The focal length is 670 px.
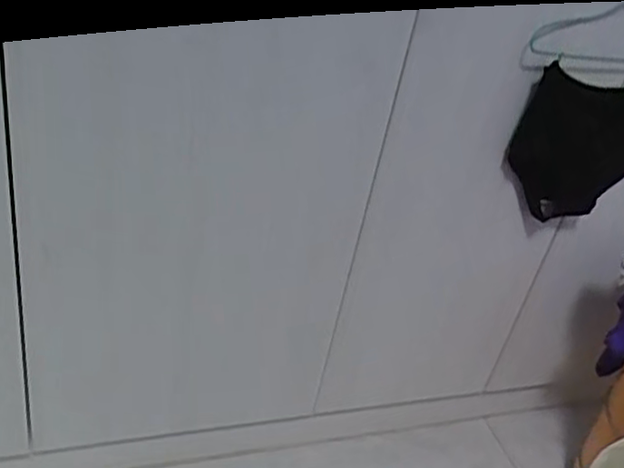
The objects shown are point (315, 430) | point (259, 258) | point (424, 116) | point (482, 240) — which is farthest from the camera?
point (315, 430)

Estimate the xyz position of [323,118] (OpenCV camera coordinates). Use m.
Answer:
(0.011, -0.115, 0.668)

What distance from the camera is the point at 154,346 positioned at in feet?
4.055

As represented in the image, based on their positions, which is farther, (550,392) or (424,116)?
(550,392)

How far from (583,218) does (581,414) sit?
26.45 inches

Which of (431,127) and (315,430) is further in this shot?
(315,430)

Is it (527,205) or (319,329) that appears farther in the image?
(319,329)

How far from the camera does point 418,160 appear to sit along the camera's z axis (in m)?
0.913

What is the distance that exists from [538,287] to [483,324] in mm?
121

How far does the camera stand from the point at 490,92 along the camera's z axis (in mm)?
890

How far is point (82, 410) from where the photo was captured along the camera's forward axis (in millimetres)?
1330

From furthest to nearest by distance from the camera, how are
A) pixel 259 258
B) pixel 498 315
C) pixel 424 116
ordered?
pixel 498 315 > pixel 259 258 > pixel 424 116

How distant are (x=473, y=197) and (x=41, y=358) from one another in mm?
824

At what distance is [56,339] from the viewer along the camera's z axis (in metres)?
1.206

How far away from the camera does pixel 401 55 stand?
29.57 inches

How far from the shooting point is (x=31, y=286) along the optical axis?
1124mm

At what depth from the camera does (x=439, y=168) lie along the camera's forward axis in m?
0.945

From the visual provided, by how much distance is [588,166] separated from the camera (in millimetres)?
1020

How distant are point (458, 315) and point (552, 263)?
0.193 metres

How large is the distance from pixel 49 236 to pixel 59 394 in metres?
0.425

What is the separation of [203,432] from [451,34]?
2.979ft

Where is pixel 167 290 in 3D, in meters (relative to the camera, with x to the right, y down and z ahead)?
(-0.233, 0.091, 1.090)

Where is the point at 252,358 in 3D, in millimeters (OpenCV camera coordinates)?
(-110, 230, 1247)
